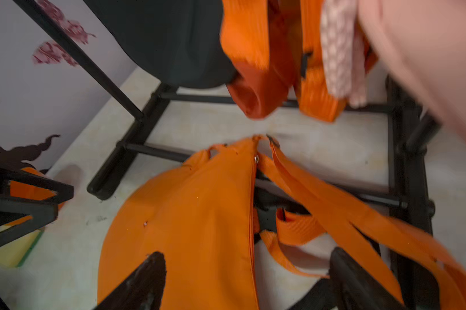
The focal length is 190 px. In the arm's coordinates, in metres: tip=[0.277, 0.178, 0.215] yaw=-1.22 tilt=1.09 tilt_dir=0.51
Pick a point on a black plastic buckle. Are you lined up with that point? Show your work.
Black plastic buckle: at (266, 221)
Going straight down, the gripper lands at: (291, 282)
Gap right in the picture ≈ -0.025 m
Gap up in the picture ≈ 0.072 m
Picture right, in the arm's axes = (cos(yaw), sin(yaw)) = (cos(-1.22), sin(-1.22)) = (0.344, -0.939)
Picture up, in the arm's axes = (-sin(yaw), cos(yaw)) = (0.939, 0.344)
Move = gap right * picture right + gap up * picture up = -0.025 * (0.344, -0.939) + 0.072 * (0.939, 0.344) = (0.059, 0.048) m
New position = tip + move = (0.277, 0.178) + (0.059, 0.048) = (0.336, 0.226) m
Distance to move = sqrt(0.059^2 + 0.048^2) = 0.076 m
Lined up (within 0.02 m)? 0.076 >= 0.02, so no
